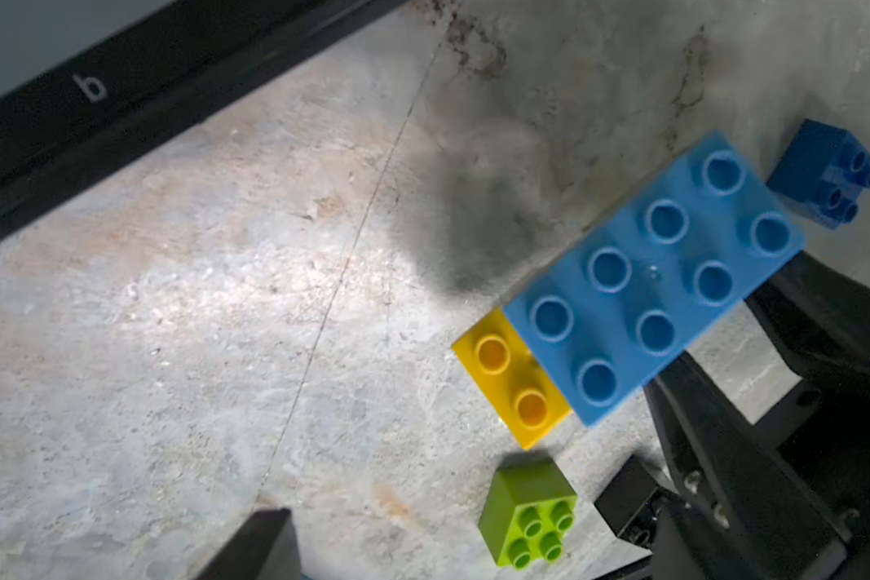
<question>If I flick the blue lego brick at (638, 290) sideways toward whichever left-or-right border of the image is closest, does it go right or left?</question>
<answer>right</answer>
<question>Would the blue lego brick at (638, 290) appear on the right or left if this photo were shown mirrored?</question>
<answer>left</answer>
